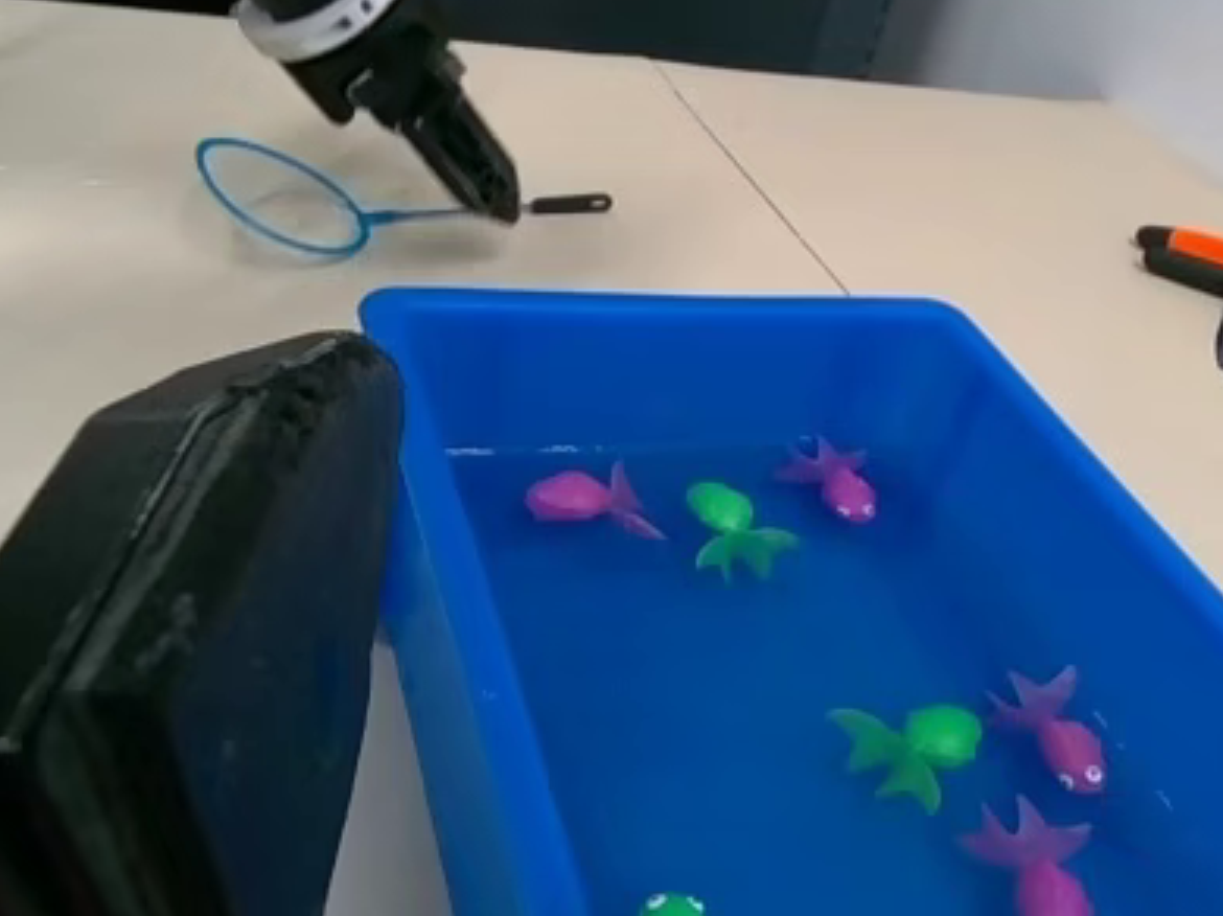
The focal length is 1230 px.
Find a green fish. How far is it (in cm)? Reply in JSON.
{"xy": [725, 509], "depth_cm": 36.8}
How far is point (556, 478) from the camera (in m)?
0.36
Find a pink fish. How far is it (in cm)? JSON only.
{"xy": [1052, 901], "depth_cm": 28.6}
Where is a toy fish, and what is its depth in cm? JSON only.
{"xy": [942, 732], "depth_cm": 32.4}
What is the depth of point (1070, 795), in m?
0.32
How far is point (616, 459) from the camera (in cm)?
37.9
